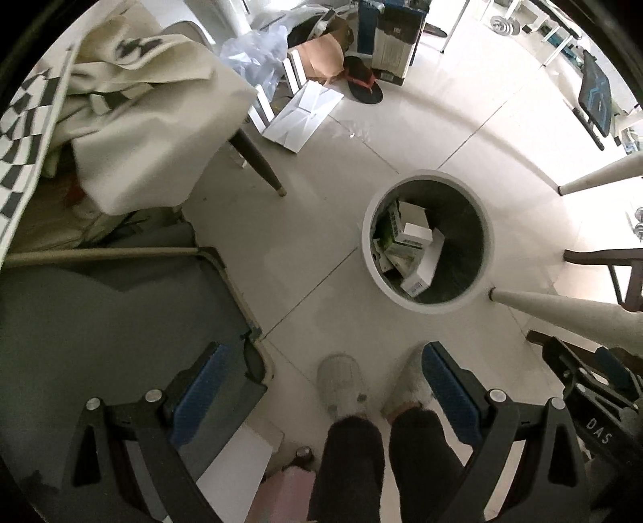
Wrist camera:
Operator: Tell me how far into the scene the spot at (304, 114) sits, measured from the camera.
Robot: The photo places the spot at (304, 114) at a depth of 0.569 metres.
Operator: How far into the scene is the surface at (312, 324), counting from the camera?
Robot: The z-distance from the camera to the surface at (312, 324) is 0.589 metres.
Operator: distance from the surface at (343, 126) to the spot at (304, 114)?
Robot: The actual distance between the surface at (343, 126) and the spot at (304, 114) is close to 0.112 metres.
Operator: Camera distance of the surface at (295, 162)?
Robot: The camera is separated from the surface at (295, 162) by 0.579 metres.
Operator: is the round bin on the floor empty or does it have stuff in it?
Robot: it has a few small boxes in it, but it isn't full.
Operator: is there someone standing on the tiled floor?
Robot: yes, you can see a person's legs and shoes at the bottom.
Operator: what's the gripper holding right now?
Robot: nothing
